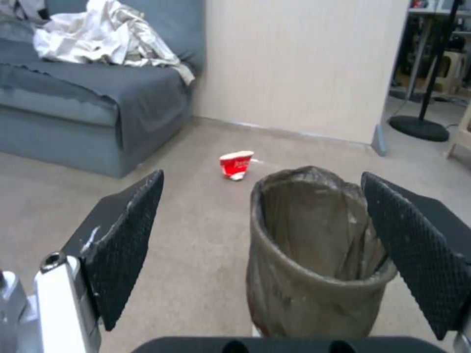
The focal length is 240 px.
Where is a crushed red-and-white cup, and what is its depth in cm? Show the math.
Position in the image: (234, 163)
Endpoints: (221, 169), (249, 163)
Size in pixels = √((249 - 221)² + (169 - 163)²) = 29 px
Real size ≈ 12.8 cm
Depth = focal length × real size / size in pixels = 240 × 12.8 / 29 = 105.9 cm
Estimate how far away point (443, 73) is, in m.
3.271
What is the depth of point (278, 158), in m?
1.247
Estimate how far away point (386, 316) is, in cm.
57.9
